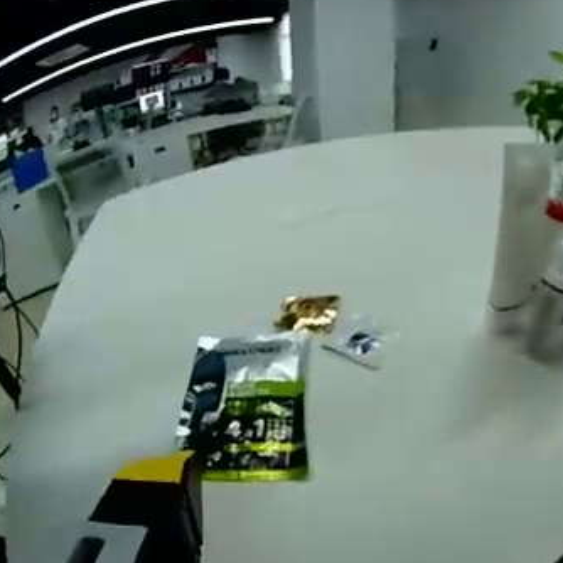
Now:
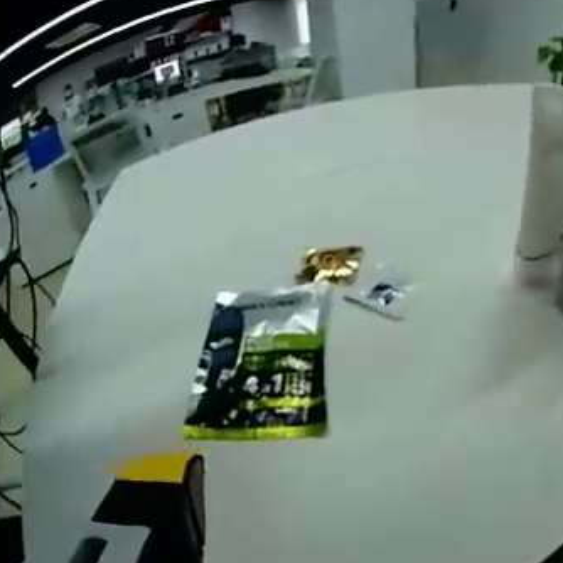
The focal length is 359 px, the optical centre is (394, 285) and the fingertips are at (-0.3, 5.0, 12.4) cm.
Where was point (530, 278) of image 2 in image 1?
[502, 328]
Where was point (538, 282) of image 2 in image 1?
[510, 331]
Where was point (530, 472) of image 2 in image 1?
[508, 511]
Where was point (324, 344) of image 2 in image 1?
[304, 392]
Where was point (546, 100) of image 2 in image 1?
[518, 157]
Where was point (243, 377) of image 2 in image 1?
[226, 421]
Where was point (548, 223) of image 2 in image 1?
[519, 275]
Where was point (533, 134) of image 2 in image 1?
[504, 189]
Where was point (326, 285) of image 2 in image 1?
[305, 334]
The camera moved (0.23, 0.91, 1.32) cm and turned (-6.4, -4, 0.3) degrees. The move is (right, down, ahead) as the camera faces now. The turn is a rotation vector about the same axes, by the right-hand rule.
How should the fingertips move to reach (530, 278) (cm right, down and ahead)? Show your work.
Match in image 1: (502, 328)
Lens distortion: small
With the camera's turn undone = (502, 328) rotated by (6.4, 4, -0.3) degrees = (529, 288)
Shift in y = 288 − 278 = 10 px
Pixels from centre = 288 − 285 = 3 px
Depth = (focal length × move down − pixels from centre × move ahead) ÷ shift = (359 × 0.91 − 3 × 1.32) ÷ 10 = (326.69 − 3.96) ÷ 10 = 322.73 ÷ 10 = 32.3 cm
Right of the camera ≈ 12.9 cm
Down from the camera ≈ -0.6 cm
From the fingertips = (right, down, depth) − fingertips = (12.9, -0.6, 32.3) − (-0.3, 5.0, 12.4) = (13.2, -5.6, 19.9) cm
Between the fingers? no
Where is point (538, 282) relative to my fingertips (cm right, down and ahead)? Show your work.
Match in image 1: (510, 331)
Lens distortion: small
With the camera's turn undone = (510, 331) rotated by (6.4, 4, -0.3) degrees = (537, 291)
Shift in y = 291 − 282 = 9 px, too small to triangulate
Depth ≈ 33.1 cm
Right of the camera ≈ 14.1 cm
Down from the camera ≈ -0.3 cm
From the fingertips = (right, down, depth) − fingertips = (14.1, -0.3, 33.1) − (-0.3, 5.0, 12.4) = (14.4, -5.3, 20.7) cm
Between the fingers? no
